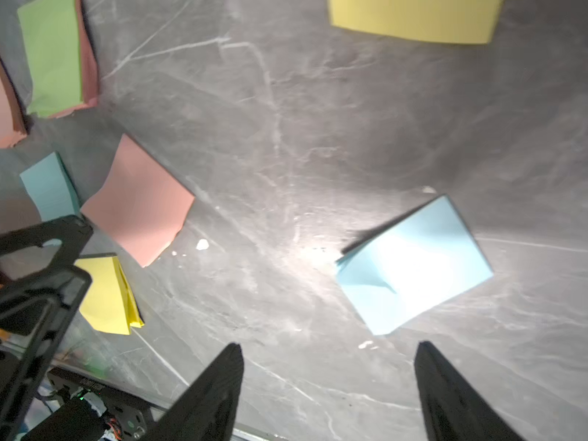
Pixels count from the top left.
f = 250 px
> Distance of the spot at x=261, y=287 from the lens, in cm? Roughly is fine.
20 centimeters or so.
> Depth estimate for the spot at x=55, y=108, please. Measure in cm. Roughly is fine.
22 centimeters or so.
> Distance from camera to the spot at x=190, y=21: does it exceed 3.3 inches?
yes
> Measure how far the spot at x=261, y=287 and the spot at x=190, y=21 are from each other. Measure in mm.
Roughly 170 millimeters in a straight line.
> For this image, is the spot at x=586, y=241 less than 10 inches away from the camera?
yes
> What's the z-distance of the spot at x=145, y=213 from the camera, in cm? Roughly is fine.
Roughly 22 centimeters from the viewpoint.
